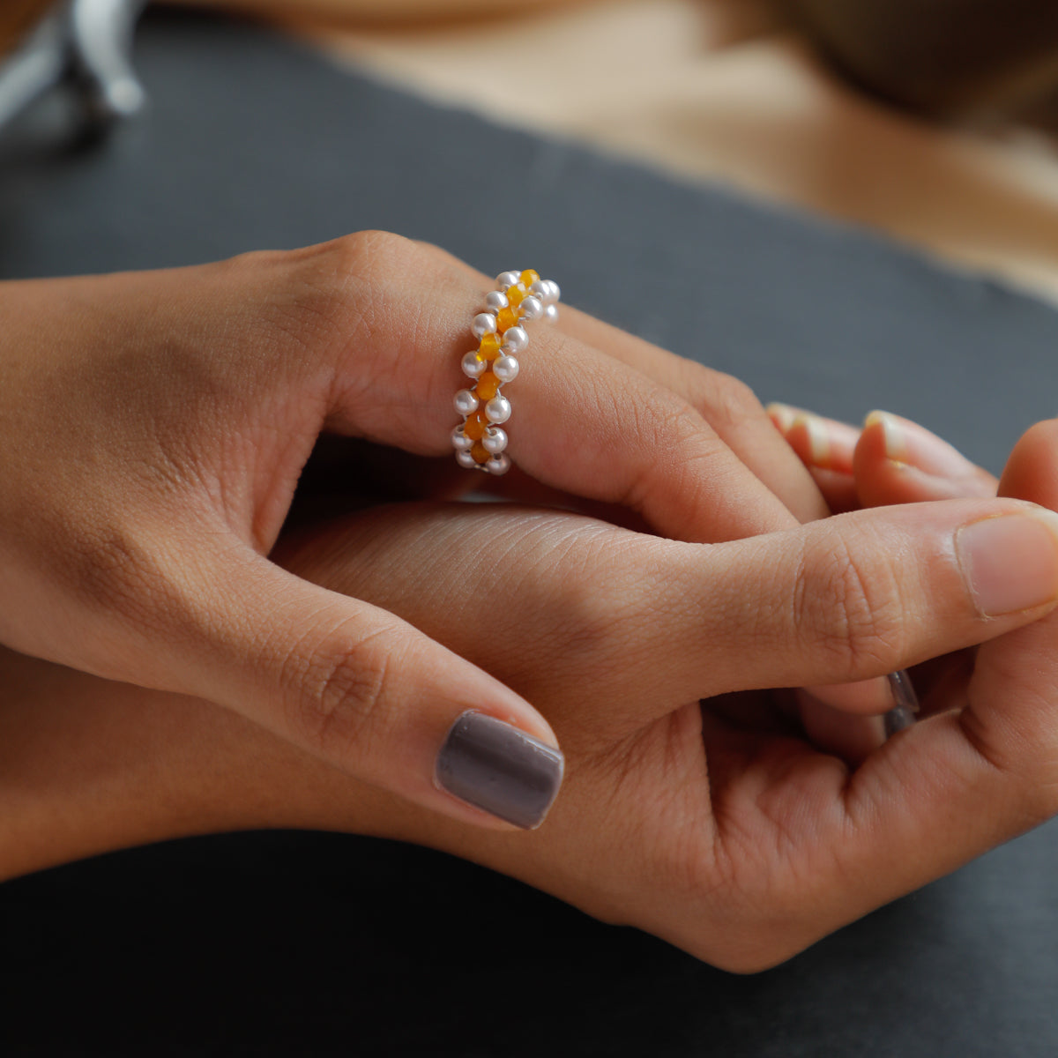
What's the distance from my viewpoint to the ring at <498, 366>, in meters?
0.153 m
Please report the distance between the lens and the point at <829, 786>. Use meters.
0.153 m
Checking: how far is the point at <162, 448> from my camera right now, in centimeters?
14.8 cm
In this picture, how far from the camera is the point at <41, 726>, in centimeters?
16.6 cm
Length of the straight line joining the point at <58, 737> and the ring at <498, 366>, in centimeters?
6.3 cm
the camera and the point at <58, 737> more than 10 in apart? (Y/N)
N
